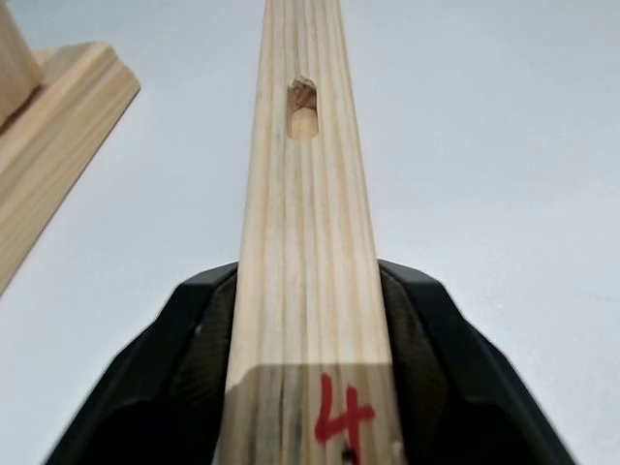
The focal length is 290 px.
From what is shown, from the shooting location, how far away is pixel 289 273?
0.271 ft

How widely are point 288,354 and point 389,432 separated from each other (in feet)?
0.093

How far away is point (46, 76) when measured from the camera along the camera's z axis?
0.510 ft

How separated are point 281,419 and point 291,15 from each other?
0.174m

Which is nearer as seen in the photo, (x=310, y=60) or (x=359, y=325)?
(x=359, y=325)

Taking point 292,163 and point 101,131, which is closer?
point 292,163

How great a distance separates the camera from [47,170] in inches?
5.42

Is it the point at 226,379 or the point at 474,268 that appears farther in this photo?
the point at 474,268

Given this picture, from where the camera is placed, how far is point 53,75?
154 millimetres

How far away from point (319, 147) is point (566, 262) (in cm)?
9.5

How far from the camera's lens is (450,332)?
6.1 centimetres

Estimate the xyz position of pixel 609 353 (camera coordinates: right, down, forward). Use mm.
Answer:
(90, 31, 87)

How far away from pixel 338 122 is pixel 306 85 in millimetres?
25

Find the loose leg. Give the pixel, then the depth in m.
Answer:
[305, 194], 0.098 m

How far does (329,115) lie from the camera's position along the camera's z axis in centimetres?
11.4

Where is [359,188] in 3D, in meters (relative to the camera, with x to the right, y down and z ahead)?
(0.017, -0.021, 0.098)

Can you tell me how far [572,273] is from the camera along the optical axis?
3.92 inches

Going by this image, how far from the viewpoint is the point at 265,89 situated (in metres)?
0.121
